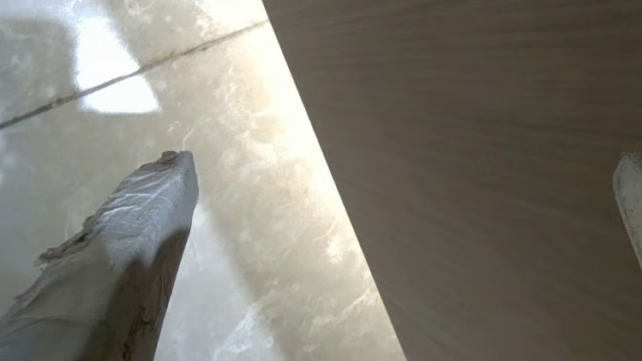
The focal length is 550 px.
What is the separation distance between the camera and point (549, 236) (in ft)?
0.554

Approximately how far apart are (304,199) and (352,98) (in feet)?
0.958

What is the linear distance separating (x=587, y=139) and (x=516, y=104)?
2.5 centimetres

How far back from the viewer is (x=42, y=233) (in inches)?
18.74

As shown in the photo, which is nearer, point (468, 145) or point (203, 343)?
point (468, 145)

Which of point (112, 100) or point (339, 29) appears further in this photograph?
point (112, 100)

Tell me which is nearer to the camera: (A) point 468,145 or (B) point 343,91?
(A) point 468,145

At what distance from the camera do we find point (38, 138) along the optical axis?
46.4cm

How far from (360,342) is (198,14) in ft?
1.204

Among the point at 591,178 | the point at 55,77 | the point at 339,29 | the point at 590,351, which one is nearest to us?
the point at 591,178

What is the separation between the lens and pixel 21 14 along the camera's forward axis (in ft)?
1.466

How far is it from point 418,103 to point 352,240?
1.239 ft

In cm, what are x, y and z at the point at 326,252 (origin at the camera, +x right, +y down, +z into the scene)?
(0.5, 7.4, 56.7)

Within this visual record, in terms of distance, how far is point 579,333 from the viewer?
6.76 inches

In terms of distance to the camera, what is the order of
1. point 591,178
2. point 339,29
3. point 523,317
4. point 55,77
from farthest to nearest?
1. point 55,77
2. point 339,29
3. point 523,317
4. point 591,178

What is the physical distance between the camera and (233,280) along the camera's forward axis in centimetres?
53.8

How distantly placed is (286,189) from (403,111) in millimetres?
325

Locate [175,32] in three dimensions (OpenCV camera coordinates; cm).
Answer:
(-12.2, -12.4, 48.5)

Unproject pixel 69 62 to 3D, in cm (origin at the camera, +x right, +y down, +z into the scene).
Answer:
(-19.9, -9.3, 46.3)

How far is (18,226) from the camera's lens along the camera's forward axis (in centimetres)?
46.9

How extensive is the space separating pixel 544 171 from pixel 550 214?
15mm

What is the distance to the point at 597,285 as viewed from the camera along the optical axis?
156 mm

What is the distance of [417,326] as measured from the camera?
0.323 m
